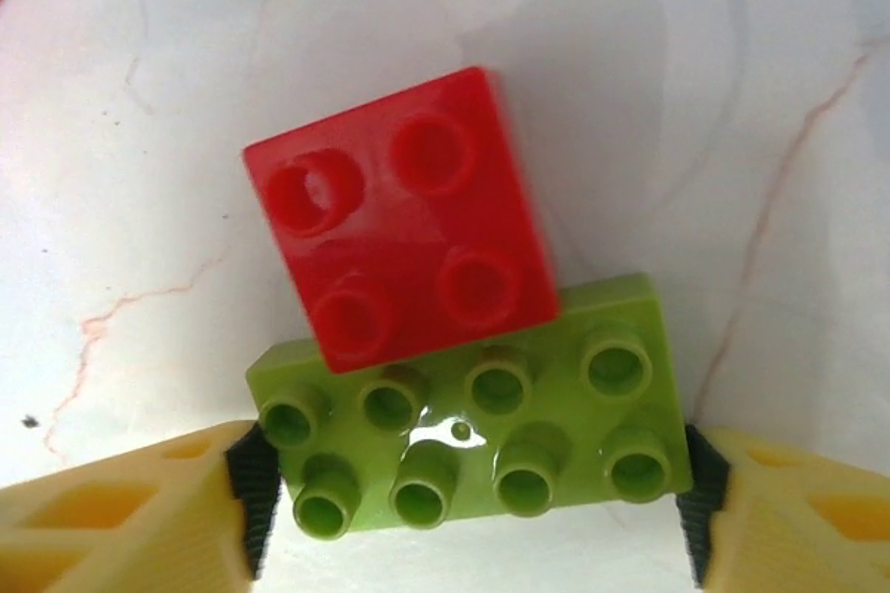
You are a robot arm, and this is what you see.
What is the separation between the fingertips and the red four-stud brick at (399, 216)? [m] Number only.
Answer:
0.045
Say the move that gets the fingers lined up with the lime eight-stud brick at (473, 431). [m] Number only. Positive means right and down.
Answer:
[-0.001, -0.007]
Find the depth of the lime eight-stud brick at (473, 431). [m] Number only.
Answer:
0.089
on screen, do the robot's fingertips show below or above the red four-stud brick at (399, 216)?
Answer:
below
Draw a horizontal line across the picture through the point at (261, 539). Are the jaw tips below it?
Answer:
no
